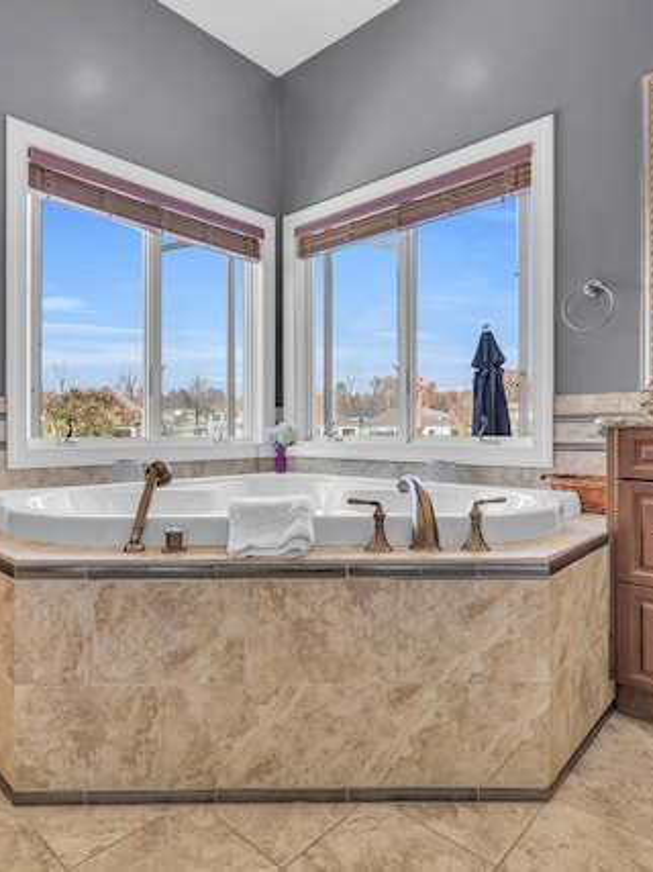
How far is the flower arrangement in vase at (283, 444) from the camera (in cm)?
324.0
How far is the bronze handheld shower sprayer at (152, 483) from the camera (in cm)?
156.0
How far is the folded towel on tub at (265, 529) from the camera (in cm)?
150.0
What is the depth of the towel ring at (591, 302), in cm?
239.1
